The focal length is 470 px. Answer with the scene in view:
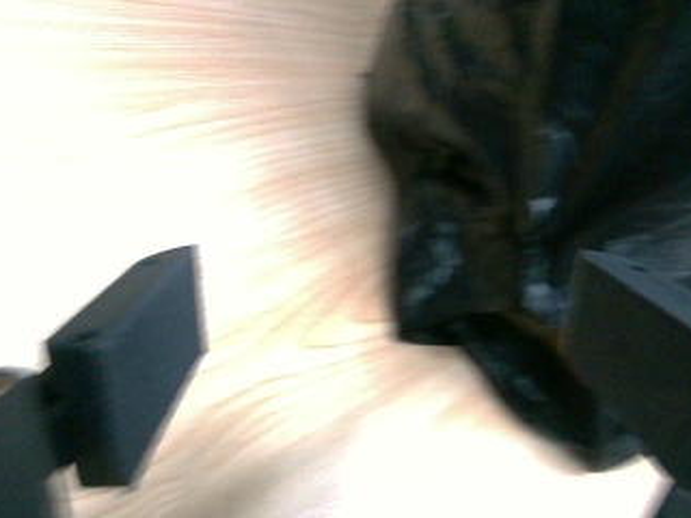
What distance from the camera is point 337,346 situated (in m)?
0.177

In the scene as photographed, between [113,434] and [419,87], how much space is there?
6.89 inches

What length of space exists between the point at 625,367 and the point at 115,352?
80mm

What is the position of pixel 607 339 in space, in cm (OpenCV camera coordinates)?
(4.6, 1.4, 8.3)

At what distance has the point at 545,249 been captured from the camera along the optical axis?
159 millimetres

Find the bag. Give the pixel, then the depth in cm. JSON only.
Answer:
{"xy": [534, 162], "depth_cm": 14.9}

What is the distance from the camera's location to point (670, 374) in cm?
6.9

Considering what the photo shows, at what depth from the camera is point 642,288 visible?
7.8cm

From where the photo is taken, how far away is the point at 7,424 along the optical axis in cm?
5.5

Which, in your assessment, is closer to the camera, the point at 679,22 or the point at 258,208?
the point at 679,22

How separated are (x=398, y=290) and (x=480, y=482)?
81 millimetres

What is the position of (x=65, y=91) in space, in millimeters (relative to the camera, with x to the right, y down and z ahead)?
(-121, -72, 199)

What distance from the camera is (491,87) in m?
0.160

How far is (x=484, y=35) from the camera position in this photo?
0.160 m

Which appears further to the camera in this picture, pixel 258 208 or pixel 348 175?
pixel 348 175

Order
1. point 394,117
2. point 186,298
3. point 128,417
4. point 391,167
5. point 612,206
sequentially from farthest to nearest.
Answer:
point 391,167
point 394,117
point 612,206
point 186,298
point 128,417

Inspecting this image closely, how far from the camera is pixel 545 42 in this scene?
13.6cm

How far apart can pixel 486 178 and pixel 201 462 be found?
13.3cm
